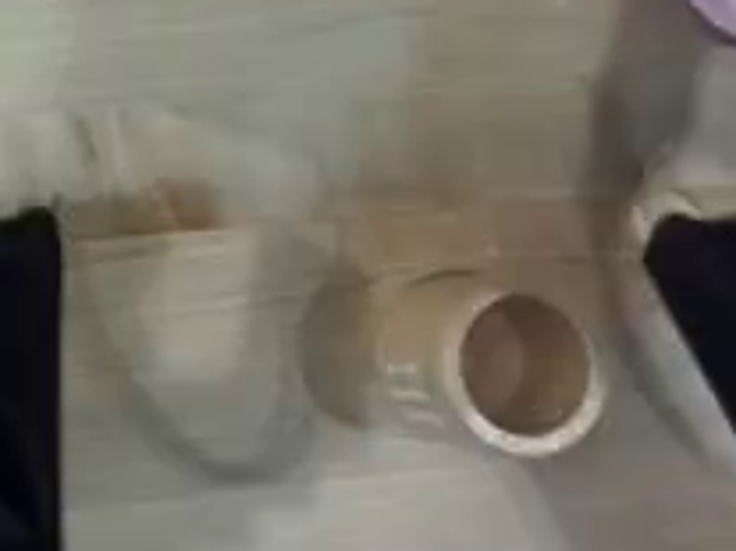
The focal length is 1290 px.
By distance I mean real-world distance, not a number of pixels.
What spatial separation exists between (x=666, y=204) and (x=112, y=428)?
0.742ft

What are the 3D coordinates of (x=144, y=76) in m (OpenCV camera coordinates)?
(-0.079, -0.071, 0.456)

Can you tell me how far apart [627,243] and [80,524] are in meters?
0.228

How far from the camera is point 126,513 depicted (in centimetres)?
44.8

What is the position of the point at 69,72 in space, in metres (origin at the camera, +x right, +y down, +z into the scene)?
(-0.104, -0.071, 0.447)

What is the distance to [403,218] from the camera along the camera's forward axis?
48.9cm

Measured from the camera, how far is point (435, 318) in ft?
1.458

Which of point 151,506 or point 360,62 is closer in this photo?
point 151,506

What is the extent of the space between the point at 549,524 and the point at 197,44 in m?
0.214

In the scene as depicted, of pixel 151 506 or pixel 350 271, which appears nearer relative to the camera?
pixel 151 506

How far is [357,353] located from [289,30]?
0.393ft

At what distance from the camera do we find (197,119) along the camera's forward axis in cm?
46.3

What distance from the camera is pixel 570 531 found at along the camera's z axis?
50.5 centimetres

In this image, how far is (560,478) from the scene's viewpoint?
505mm

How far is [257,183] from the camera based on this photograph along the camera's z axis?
0.470 metres

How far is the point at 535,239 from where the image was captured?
50.6 cm

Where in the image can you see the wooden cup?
[467, 367]
